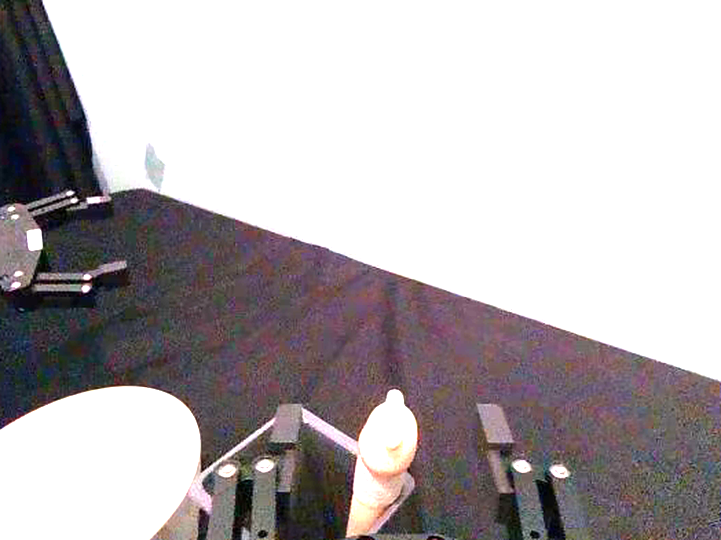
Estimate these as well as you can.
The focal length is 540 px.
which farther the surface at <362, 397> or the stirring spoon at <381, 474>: surface at <362, 397>
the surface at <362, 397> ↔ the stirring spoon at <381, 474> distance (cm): 23.7
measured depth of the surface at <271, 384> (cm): 42.0
